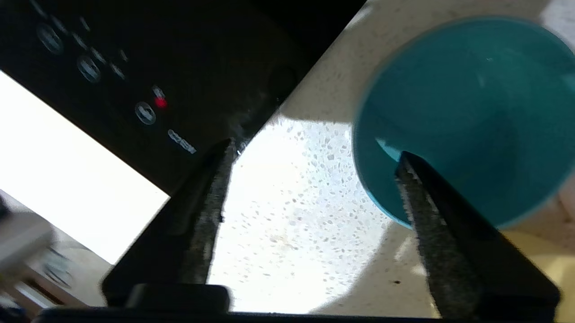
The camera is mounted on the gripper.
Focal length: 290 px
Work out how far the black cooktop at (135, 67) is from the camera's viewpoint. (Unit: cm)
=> The estimated depth of the black cooktop at (135, 67) from the camera is 20cm.
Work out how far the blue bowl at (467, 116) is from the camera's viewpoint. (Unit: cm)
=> The estimated depth of the blue bowl at (467, 116) from the camera is 19cm.
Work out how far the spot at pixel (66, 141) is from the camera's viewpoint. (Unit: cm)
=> The estimated depth of the spot at pixel (66, 141) from the camera is 23cm.
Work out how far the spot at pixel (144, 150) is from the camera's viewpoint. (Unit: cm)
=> The estimated depth of the spot at pixel (144, 150) from the camera is 22cm.
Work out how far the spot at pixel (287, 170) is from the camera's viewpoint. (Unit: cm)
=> The estimated depth of the spot at pixel (287, 170) from the camera is 23cm.
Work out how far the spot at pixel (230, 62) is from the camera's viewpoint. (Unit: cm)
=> The estimated depth of the spot at pixel (230, 62) from the camera is 20cm.
